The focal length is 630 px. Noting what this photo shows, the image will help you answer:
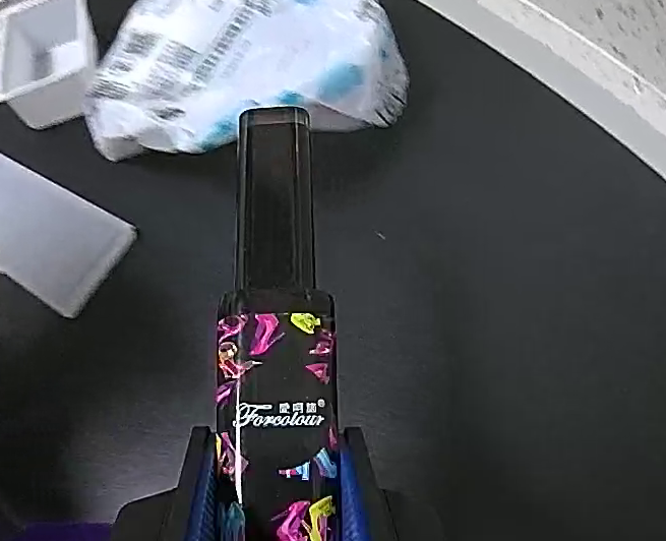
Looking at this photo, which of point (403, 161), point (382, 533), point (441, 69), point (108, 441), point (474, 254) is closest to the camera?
point (382, 533)

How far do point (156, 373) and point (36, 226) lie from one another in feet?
0.313

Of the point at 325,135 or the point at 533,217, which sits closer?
the point at 533,217

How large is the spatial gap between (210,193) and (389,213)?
8.1cm

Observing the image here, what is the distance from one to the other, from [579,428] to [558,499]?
2.8cm

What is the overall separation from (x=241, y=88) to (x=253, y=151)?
117mm

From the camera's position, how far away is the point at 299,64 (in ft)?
0.795

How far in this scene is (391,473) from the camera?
216 millimetres

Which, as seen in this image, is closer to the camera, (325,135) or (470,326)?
(470,326)

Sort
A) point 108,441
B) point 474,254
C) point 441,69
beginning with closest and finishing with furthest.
1. point 108,441
2. point 474,254
3. point 441,69

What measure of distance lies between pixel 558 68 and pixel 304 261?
241 millimetres

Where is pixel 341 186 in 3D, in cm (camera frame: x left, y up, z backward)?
(-0.4, 3.7, -27.5)

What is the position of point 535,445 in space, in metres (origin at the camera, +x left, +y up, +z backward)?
(-0.076, -0.064, -0.218)

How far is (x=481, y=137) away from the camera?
285 mm

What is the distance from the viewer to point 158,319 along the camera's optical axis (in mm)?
250

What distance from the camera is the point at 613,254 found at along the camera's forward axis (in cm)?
25.2

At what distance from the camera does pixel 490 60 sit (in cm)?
30.9

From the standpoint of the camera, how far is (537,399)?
0.226 m

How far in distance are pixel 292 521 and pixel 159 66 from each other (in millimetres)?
224

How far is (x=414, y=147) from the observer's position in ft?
0.929

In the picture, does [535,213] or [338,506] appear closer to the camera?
[338,506]

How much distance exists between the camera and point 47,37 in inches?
12.81

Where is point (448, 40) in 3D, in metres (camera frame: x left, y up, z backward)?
(-0.064, 0.124, -0.317)
